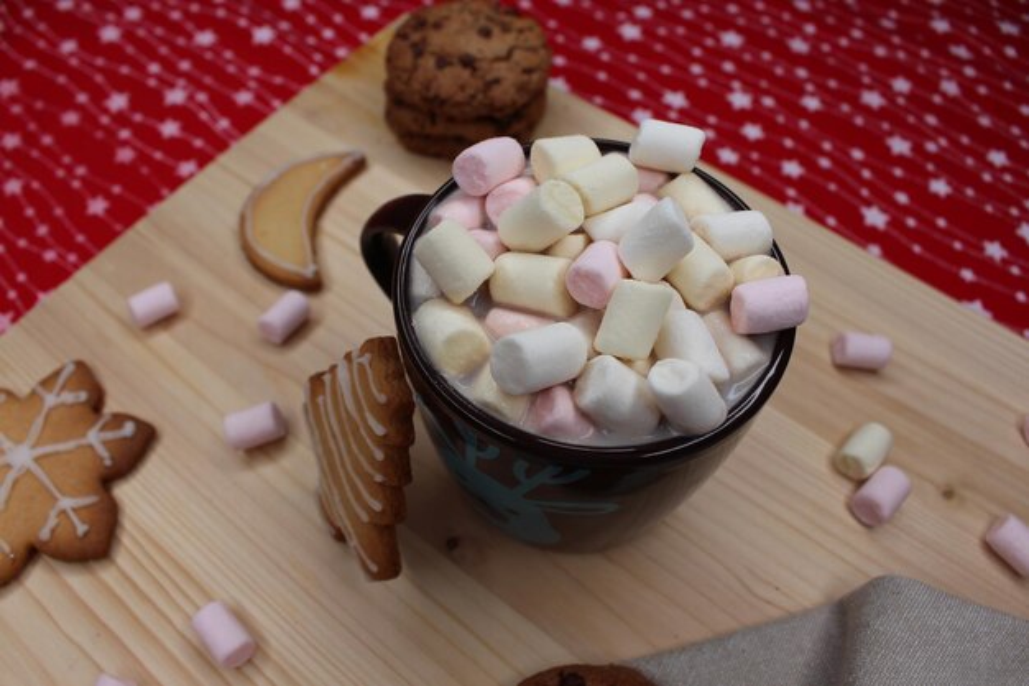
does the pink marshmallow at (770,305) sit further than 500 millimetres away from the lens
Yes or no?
No.
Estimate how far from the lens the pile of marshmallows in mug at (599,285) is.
313 millimetres.
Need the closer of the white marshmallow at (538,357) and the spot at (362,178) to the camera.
The white marshmallow at (538,357).
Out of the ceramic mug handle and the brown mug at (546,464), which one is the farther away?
The ceramic mug handle.
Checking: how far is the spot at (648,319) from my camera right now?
305 millimetres.
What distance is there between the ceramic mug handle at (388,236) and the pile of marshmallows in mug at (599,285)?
87 millimetres.
